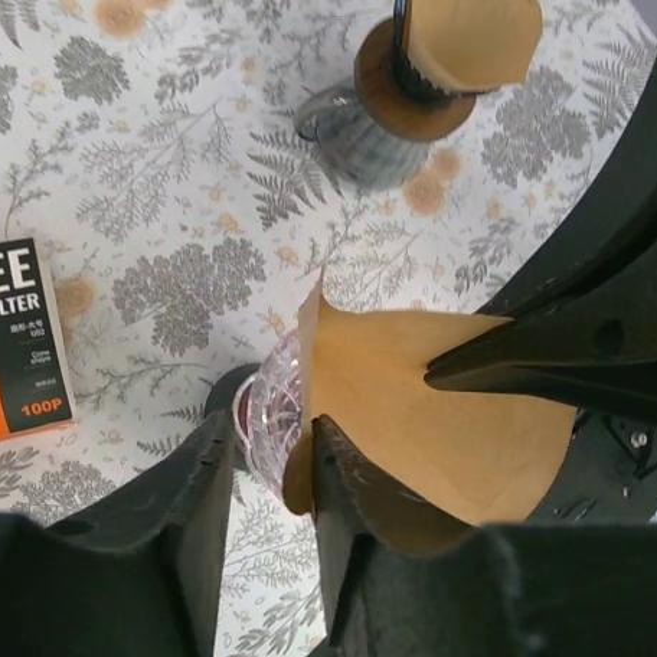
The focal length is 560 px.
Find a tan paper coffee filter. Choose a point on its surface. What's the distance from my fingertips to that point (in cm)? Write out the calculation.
Where the fingertips would meet: at (270, 424), depth: about 14.9 cm
Tan paper coffee filter: at (468, 43), depth: about 36.3 cm
Forward = object depth - fingertip depth = 36.3 - 14.9 = 21.4 cm
Right of the fingertips: about 12.7 cm
Down from the fingertips: about -21.9 cm
Distance = sqrt(forward^2 + right^2 + down^2) = sqrt(21.4^2 + 12.7^2 + (-21.9)^2) = 33.1 cm
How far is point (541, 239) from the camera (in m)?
0.566
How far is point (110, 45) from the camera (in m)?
0.480
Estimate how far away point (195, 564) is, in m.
0.081
